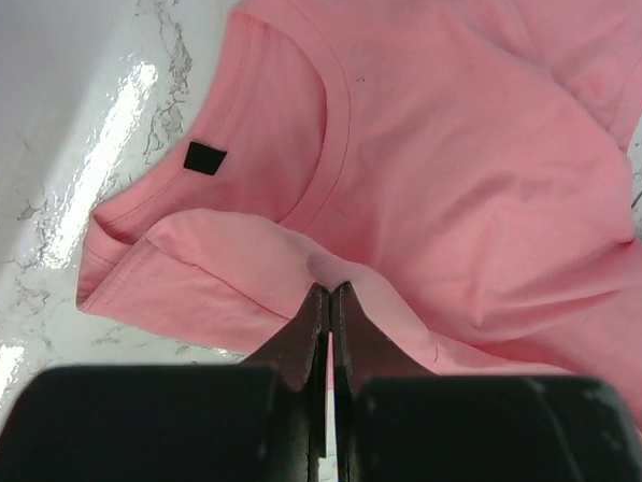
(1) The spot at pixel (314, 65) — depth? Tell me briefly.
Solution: Roughly 24.0 cm.
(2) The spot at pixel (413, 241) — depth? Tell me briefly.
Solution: Roughly 29.8 cm.
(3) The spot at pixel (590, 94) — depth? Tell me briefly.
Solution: Roughly 28.1 cm.
